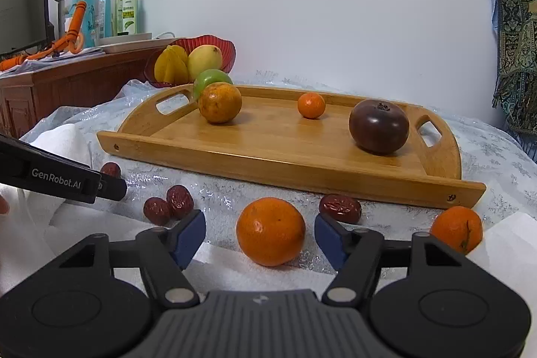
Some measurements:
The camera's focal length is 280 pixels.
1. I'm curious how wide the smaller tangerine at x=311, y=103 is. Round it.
Approx. 4 cm
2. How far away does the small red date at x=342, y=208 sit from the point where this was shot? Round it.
Approx. 18 cm
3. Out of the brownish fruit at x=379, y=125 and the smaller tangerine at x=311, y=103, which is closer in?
The brownish fruit
